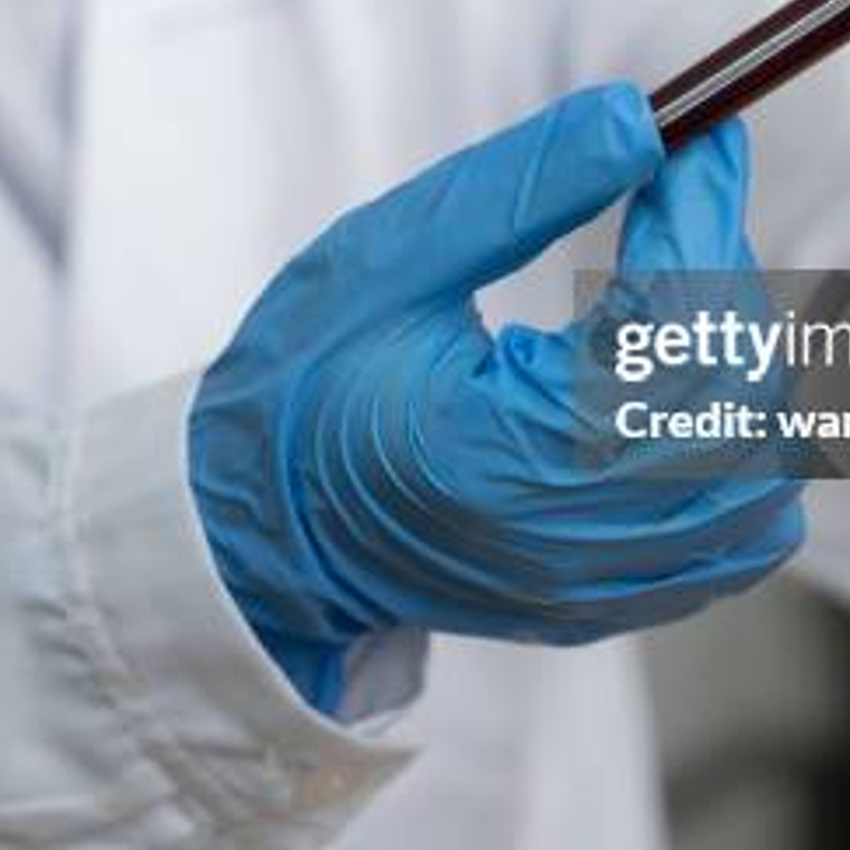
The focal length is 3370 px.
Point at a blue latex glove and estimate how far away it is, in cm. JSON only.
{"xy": [477, 418], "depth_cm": 68.1}
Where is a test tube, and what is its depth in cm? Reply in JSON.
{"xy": [834, 12], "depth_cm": 67.4}
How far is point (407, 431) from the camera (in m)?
0.683
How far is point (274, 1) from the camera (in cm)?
101.1
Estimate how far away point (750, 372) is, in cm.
68.0
